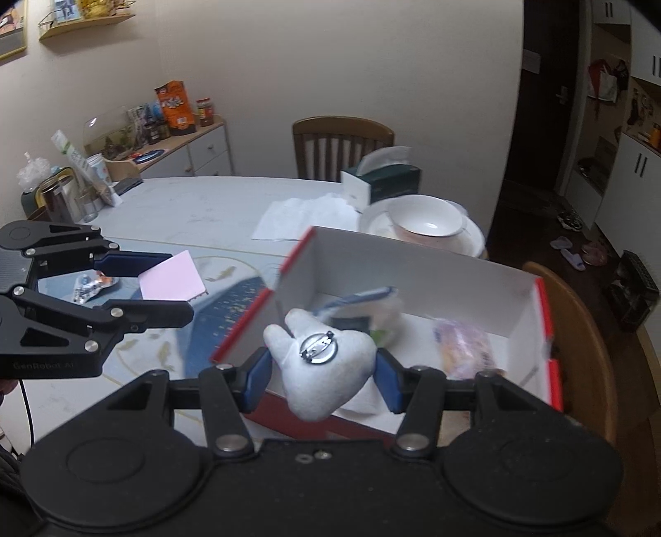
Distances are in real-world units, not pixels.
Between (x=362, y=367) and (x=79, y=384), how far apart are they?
413 millimetres

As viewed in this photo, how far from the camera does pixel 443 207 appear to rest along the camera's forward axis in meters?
0.439

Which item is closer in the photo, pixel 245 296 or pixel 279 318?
pixel 279 318

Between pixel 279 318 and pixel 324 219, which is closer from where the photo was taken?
pixel 279 318

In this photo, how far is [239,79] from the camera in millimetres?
1137

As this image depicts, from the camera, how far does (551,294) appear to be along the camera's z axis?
40.4 centimetres

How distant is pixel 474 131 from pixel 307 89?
721 mm

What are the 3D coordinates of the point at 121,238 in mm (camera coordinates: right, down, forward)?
(-460, -100, 588)

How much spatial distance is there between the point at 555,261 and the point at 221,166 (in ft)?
6.869

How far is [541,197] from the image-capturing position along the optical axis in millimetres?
2257

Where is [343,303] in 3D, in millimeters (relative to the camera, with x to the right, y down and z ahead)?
(20, 21, 308)

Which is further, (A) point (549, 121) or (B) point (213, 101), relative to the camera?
(A) point (549, 121)

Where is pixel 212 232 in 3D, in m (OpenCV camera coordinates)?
(-0.218, -0.098, 0.572)

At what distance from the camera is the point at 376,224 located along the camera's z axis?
49.3cm

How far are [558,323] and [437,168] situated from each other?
1.002 meters

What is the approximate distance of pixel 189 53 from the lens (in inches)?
41.76

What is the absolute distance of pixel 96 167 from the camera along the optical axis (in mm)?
757

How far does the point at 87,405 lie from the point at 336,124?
4.074 ft

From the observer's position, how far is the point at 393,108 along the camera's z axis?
3.567 feet

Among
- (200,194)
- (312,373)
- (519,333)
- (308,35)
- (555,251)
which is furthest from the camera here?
(555,251)

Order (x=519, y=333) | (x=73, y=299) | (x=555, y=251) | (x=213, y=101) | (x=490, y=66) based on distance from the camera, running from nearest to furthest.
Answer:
(x=519, y=333) → (x=73, y=299) → (x=490, y=66) → (x=213, y=101) → (x=555, y=251)

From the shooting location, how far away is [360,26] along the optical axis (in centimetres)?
88.2

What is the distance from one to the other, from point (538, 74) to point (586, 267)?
1717mm
